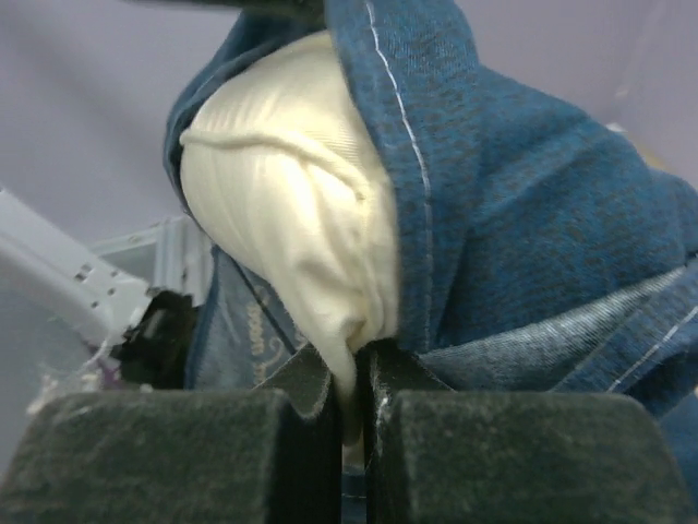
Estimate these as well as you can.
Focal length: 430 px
Quick one: depth of the pillowcase at 289,197 in centimeters? Number only.
Answer: 9.1
Is the distance from the camera to point 586,192 greater than the distance to point 109,252? Answer yes or no.
Answer: No.
Camera-to-point 341,126 range in centimeters? Number only.
Answer: 9.4
What's the depth to point 418,308 in centimeters? Number only.
Answer: 9.3
In terms of distance to the camera, which is greater: point 61,377 or point 354,126?
Answer: point 61,377
Taking 4.1 centimetres as the threshold, is point 350,262 beyond it from the camera? Answer yes or no.
Answer: Yes.
How much distance lies between the pillowcase at 289,197 and point 61,377, point to point in centimeters? Number only.
Answer: 62.2
